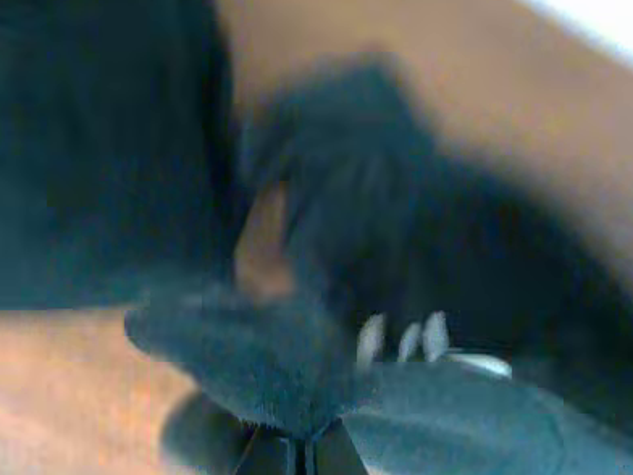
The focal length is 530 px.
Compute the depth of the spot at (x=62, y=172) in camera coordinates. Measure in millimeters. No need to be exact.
356 millimetres.
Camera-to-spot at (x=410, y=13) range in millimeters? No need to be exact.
435 millimetres.
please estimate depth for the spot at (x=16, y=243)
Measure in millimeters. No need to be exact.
347 millimetres.
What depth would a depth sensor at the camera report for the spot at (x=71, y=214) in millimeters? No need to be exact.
356 millimetres.
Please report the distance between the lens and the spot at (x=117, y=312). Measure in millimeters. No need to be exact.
359 millimetres.
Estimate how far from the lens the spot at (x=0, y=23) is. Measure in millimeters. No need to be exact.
349 millimetres.
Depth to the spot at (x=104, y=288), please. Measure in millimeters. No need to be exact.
358 millimetres.
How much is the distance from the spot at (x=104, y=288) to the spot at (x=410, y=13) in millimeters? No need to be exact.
324 millimetres.
